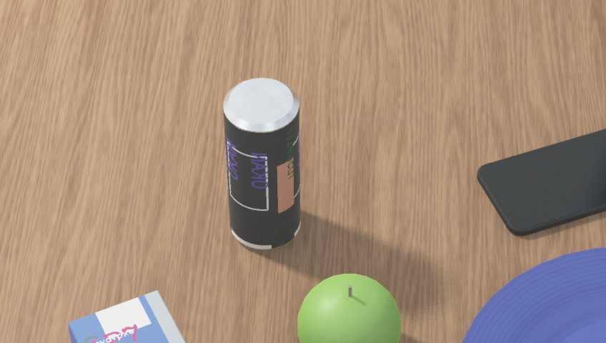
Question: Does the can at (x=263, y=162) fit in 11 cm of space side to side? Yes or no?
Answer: Yes

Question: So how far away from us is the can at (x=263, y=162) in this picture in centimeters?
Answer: Approx. 118.2 cm

